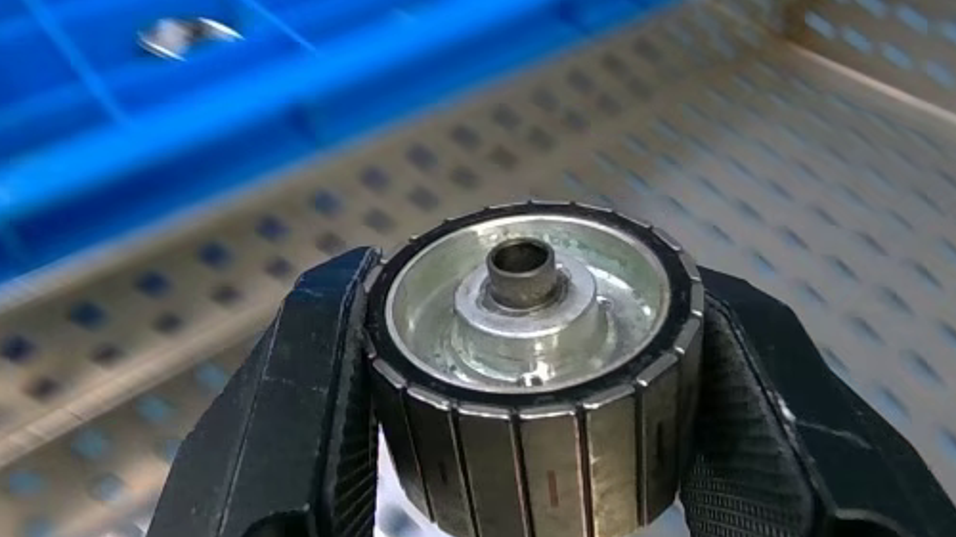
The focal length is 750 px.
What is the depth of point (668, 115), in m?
0.250
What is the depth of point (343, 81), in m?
0.184
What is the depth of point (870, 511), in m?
0.055
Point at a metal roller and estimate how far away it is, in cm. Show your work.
Pixel: (534, 343)
Opposite edges: (373, 379), (696, 379)
Size in the image = 696 - 373 = 323 px
Actual size: about 3.1 cm
Depth = focal length * actual size / size in the image = 750 * 3.1 / 323 = 7.2 cm
